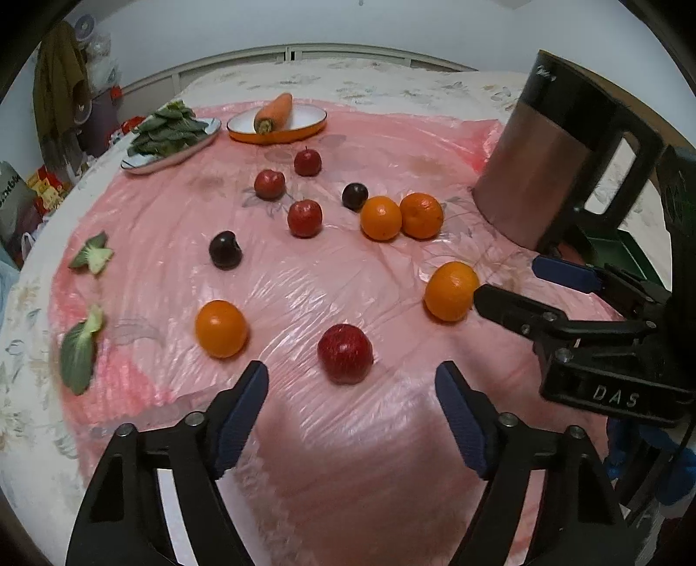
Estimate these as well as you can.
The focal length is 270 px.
Please determine how far apart the surface at (x=518, y=389) and the surface at (x=413, y=294) are. Write numbers in words.
one hundred eight millimetres
What's the depth to the surface at (x=518, y=389)? Write numbers in words.
one hundred fifty-three millimetres
Can you measure the surface at (x=359, y=233) to the surface at (x=455, y=77)? Write numbers in words.
one thousand two hundred eleven millimetres
Looking at this photo, what's the depth of the surface at (x=359, y=233)? Write numbers in words.
two hundred forty millimetres
How much distance separates the camera from the surface at (x=413, y=294)? Write numbers in words.
two hundred millimetres
Nearer to camera: the surface at (x=406, y=314), or the surface at (x=378, y=118)?
the surface at (x=406, y=314)
Camera-to-surface at (x=212, y=271) range? Write numbers in words.
two hundred one millimetres
